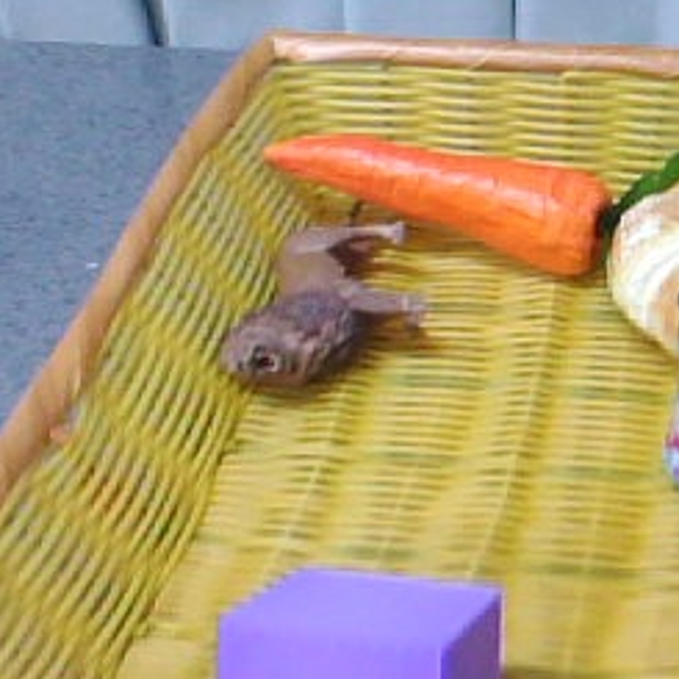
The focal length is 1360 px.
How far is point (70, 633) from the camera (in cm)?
41.8
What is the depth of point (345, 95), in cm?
57.3
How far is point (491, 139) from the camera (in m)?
0.572
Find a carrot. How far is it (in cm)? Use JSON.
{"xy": [527, 209], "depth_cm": 53.0}
